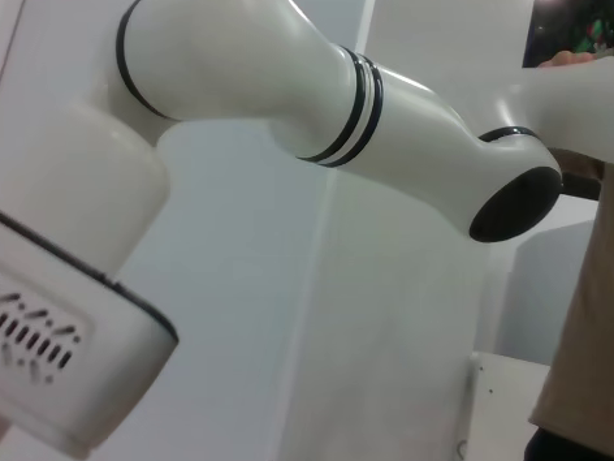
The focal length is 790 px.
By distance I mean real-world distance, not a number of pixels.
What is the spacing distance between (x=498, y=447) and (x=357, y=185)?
71.7 cm

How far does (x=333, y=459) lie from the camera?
6.336ft

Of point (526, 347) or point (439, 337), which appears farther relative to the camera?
point (526, 347)

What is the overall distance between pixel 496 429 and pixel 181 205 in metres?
1.258

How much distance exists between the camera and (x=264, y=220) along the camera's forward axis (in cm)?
86.6

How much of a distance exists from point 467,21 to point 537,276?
198.5 centimetres

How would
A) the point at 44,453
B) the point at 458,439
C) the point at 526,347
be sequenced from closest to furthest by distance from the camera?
the point at 44,453 → the point at 458,439 → the point at 526,347

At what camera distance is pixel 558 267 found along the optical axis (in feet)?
12.132

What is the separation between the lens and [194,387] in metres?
0.840

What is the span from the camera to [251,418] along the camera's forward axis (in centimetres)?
83.9

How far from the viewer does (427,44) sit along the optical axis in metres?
2.114

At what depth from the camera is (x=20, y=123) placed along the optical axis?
0.888m

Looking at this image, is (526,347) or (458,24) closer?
(458,24)

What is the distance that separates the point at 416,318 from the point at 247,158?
1.195m

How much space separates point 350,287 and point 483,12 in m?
0.825

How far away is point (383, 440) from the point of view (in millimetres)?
1937

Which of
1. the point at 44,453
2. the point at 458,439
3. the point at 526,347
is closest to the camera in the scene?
the point at 44,453

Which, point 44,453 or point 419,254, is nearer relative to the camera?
point 44,453

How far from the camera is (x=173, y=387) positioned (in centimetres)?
83.8

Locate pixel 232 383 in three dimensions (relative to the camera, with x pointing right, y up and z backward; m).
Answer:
(-0.079, -0.162, -0.842)

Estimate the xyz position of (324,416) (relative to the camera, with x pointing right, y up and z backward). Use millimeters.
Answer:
(43, -453, -1948)

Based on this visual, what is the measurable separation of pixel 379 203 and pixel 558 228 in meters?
2.064

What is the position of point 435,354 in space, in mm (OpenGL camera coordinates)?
(316, -307, -1966)
